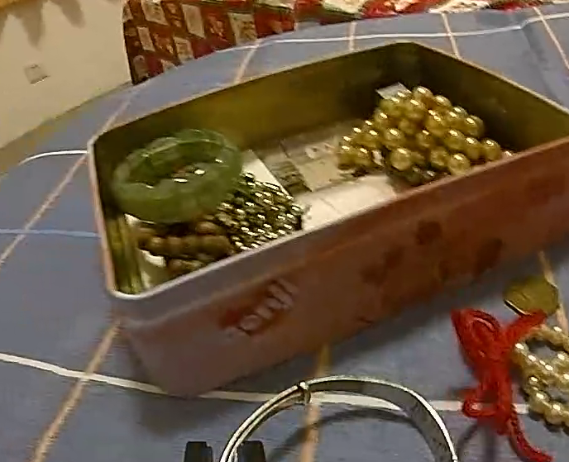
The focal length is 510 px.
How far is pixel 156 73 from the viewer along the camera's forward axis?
135.2 cm

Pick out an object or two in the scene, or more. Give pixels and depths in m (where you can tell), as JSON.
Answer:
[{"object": "pink tin", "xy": [379, 285], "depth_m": 0.171}, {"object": "green bangle", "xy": [180, 173]}, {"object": "thin silver bangle", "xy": [428, 426]}]

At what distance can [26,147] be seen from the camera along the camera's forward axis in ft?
6.65

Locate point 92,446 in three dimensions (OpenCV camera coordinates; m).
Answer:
(-0.063, 0.071, 0.149)

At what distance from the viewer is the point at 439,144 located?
0.24m

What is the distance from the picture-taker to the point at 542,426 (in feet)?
0.44

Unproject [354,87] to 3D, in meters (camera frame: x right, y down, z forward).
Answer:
(0.043, -0.088, 0.299)

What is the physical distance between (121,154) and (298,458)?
0.19 m

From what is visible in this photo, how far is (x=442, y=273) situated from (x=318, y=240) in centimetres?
5.6

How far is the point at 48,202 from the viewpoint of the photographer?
294 mm

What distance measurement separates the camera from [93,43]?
6.733 ft

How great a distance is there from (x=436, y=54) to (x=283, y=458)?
0.758 ft

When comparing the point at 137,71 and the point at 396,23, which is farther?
the point at 137,71

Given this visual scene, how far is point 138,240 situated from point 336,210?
9.2 centimetres

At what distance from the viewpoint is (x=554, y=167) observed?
0.578 ft

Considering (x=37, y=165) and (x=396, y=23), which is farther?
(x=396, y=23)

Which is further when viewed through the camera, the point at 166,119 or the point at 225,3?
the point at 225,3

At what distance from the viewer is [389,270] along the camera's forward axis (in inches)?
6.66
